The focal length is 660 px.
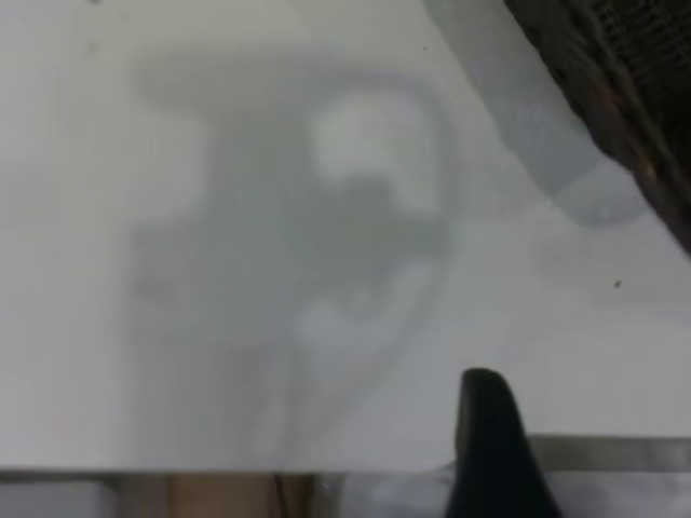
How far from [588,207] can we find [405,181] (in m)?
0.100

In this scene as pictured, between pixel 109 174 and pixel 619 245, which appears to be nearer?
pixel 109 174

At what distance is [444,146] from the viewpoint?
1.095 feet

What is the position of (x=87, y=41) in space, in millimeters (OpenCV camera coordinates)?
(-120, -103, 304)

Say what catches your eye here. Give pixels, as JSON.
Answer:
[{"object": "basket", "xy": [637, 107]}]

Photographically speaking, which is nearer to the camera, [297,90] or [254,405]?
[297,90]

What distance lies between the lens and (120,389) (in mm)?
338

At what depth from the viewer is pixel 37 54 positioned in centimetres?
30.2

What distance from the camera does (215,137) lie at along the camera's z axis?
319 mm

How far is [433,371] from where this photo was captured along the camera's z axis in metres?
0.359

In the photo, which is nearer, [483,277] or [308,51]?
[308,51]

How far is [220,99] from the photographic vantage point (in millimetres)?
316

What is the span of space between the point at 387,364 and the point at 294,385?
0.051 meters

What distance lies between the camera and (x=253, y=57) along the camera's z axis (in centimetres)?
31.4

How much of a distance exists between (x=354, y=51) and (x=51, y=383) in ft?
0.729

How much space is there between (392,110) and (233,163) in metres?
0.082

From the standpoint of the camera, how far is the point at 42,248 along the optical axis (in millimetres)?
319

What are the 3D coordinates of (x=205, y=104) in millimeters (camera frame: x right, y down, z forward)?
(-70, -77, 315)
